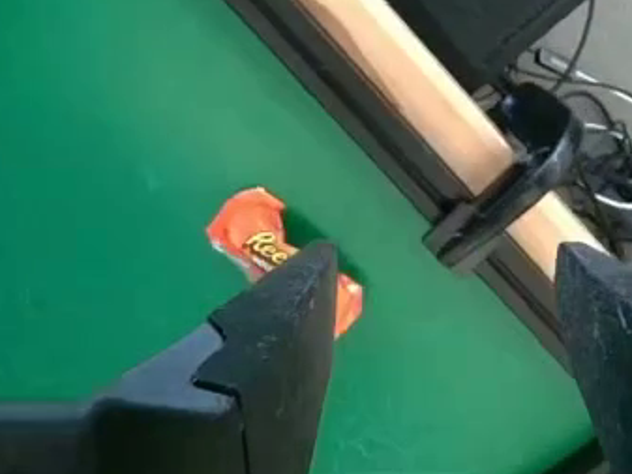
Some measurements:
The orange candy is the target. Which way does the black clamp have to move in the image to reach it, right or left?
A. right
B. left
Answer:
B
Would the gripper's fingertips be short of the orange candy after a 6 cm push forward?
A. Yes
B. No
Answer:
A
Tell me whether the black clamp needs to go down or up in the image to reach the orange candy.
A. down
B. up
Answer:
A
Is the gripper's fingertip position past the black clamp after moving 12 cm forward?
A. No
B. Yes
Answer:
A
